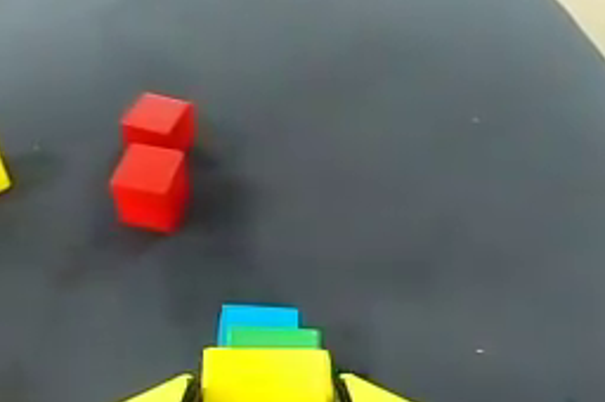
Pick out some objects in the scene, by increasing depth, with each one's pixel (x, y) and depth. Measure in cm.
green block: [239, 336], 16.2 cm
blue block: [232, 315], 19.0 cm
red cube: [150, 185], 23.2 cm
red cube: [154, 119], 26.3 cm

